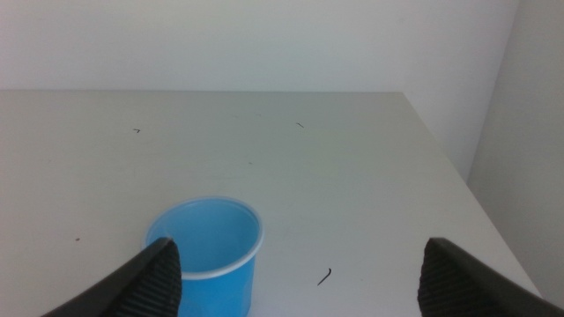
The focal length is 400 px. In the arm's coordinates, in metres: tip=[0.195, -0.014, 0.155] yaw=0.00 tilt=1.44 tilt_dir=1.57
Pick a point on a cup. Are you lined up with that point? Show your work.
Cup: at (210, 242)
Where the gripper would land if lowered straight down: below the picture
Gap right in the picture ≈ -0.059 m
Gap up in the picture ≈ 0.131 m
Picture right, in the arm's axes = (cos(yaw), sin(yaw)) = (cos(0.00), sin(0.00)) = (1.000, 0.000)
Picture up, in the arm's axes = (-sin(yaw), cos(yaw)) = (0.000, 1.000)
Move = gap right × picture right + gap up × picture up = -0.059 × (1.000, 0.000) + 0.131 × (0.000, 1.000) = (-0.059, 0.131) m
Goal = tip + move = (0.195, -0.014) + (-0.059, 0.131) = (0.136, 0.117) m
Length of the move = √((-0.059)² + 0.131²) = 0.144 m
Lined up (within 0.02 m)? 0.144 ≥ 0.02, so no
